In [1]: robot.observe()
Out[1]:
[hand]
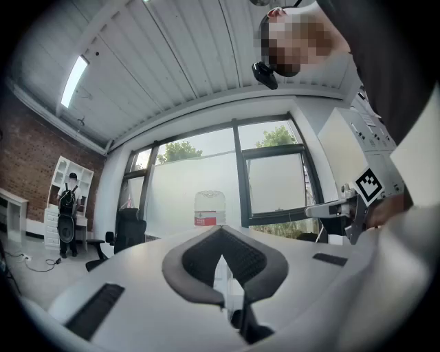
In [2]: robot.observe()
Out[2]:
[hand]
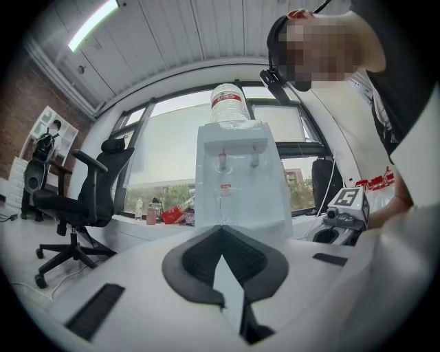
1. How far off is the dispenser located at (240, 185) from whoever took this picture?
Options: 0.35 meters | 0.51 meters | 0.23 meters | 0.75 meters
0.35 meters
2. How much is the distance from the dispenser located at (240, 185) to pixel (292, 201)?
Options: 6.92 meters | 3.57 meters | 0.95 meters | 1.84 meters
0.95 meters
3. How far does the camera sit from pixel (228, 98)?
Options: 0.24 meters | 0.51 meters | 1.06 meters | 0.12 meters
0.51 meters
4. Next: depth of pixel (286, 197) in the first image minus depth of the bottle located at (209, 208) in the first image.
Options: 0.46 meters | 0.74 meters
0.46 meters
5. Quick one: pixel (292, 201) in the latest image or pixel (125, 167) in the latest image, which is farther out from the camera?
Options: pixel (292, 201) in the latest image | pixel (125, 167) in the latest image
pixel (125, 167) in the latest image
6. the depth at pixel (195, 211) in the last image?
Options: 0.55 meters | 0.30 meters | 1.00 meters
0.30 meters
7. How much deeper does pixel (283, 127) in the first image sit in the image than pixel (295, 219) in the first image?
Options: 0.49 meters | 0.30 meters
0.49 meters
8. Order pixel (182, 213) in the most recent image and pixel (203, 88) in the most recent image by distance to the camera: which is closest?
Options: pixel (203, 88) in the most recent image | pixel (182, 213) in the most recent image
pixel (182, 213) in the most recent image
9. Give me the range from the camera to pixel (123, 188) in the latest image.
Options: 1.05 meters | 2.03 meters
1.05 meters
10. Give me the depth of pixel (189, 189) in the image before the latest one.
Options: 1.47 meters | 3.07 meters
1.47 meters
